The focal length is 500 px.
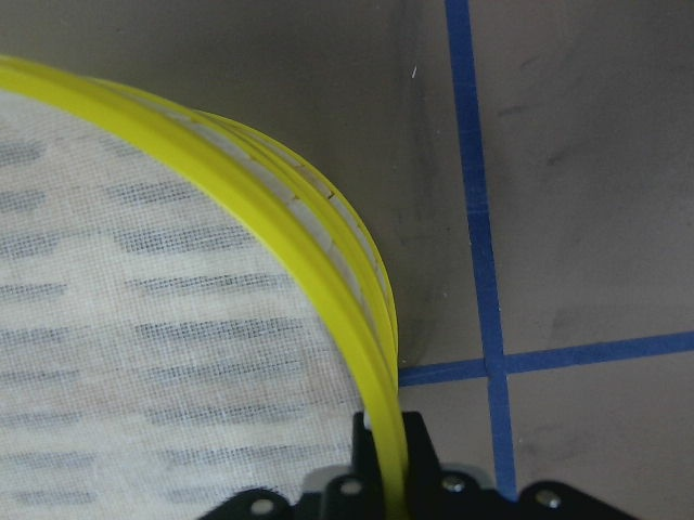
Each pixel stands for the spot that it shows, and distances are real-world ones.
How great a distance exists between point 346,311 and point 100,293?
0.085m

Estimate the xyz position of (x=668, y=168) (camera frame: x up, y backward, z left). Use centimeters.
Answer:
(4.0, -22.7, -14.4)

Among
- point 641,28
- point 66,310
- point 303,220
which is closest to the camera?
point 303,220

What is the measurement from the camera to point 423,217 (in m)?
0.235

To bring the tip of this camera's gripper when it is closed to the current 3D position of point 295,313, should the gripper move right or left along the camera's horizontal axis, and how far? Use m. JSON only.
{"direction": "left", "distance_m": 0.028}

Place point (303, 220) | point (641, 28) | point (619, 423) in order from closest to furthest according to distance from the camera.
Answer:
1. point (303, 220)
2. point (641, 28)
3. point (619, 423)

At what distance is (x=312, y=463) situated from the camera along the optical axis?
6.32 inches

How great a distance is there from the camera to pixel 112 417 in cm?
16.2

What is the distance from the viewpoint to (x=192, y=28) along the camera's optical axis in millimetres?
223

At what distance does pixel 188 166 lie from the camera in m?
0.107

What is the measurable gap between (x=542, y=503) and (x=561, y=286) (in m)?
0.153

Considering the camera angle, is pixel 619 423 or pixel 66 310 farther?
pixel 619 423

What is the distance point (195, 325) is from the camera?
0.154m

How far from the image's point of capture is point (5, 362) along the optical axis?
15.9 cm

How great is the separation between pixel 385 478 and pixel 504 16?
0.194m

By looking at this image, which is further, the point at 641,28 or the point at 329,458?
the point at 641,28

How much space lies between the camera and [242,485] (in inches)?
6.50

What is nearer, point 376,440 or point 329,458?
point 376,440

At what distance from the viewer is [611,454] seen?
25.4 cm

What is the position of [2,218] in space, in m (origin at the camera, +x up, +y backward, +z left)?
(0.011, -0.149, 0.105)

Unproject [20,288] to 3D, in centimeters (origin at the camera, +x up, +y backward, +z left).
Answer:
(-1.0, -15.4, 10.3)

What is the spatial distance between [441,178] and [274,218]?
0.137 m

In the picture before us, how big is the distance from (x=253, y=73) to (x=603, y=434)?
24.5cm

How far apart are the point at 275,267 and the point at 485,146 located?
0.128 m

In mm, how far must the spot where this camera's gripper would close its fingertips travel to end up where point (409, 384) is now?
93

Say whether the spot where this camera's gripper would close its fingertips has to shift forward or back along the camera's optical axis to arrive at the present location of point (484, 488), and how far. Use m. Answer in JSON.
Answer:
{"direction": "back", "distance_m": 0.044}

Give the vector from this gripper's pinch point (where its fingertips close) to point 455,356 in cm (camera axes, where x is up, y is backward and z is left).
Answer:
(1.0, -8.8, -4.0)
